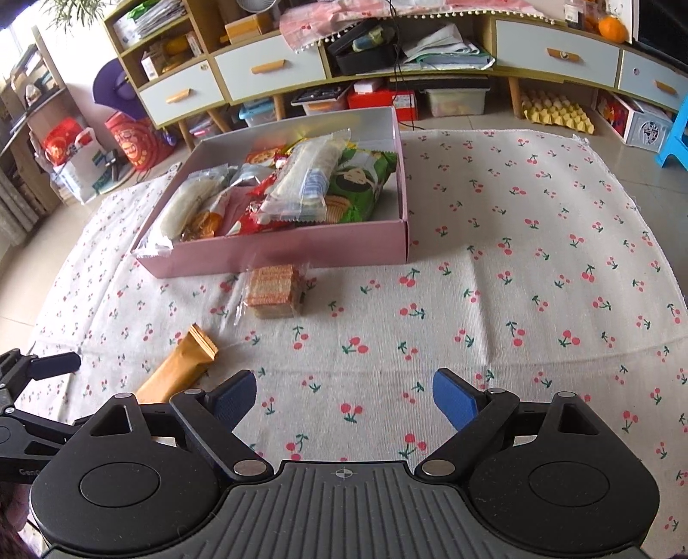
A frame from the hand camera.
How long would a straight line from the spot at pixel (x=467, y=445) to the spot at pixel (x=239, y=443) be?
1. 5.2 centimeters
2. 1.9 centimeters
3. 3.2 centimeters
1
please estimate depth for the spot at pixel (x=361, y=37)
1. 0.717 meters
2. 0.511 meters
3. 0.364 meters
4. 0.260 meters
1
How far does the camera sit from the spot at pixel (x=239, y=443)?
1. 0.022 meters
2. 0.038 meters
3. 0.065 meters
3
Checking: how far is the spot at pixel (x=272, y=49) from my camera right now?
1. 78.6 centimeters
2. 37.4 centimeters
1
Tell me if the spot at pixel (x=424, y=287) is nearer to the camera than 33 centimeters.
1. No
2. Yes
2
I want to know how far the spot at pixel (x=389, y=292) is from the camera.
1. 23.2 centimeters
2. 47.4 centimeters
1
